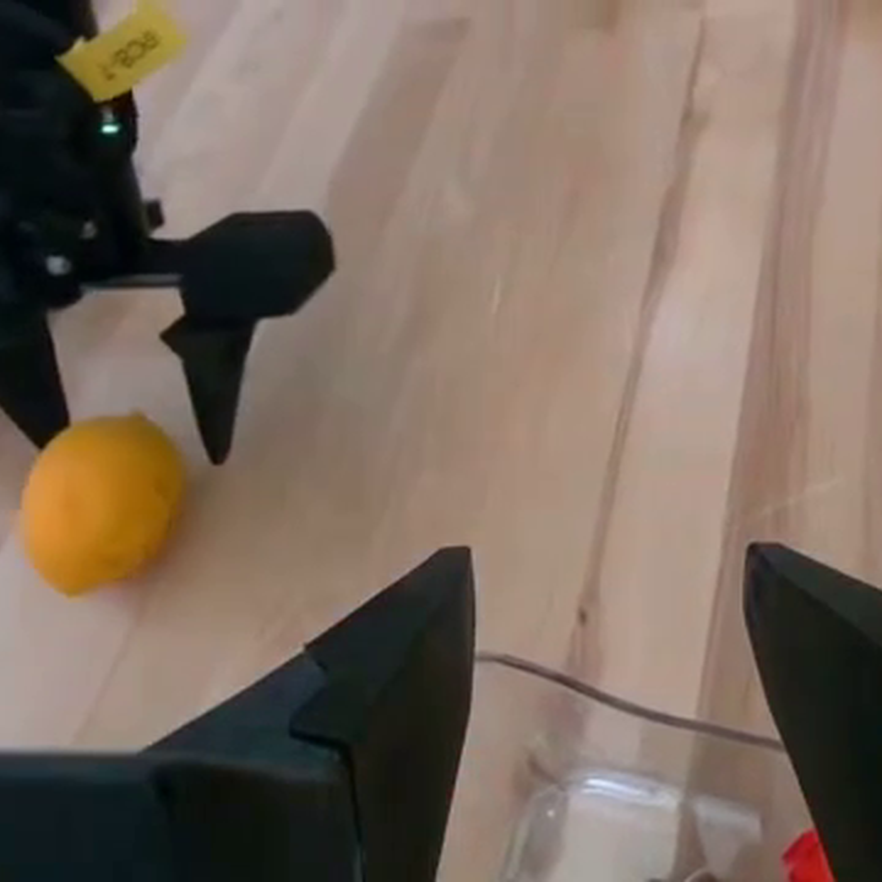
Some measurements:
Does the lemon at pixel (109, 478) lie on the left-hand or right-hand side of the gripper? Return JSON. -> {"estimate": "left"}
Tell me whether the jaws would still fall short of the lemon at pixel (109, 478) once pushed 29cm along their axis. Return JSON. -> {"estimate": false}
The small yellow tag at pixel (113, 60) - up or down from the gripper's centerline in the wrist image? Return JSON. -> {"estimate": "up"}
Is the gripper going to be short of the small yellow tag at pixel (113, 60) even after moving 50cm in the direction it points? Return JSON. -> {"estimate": false}
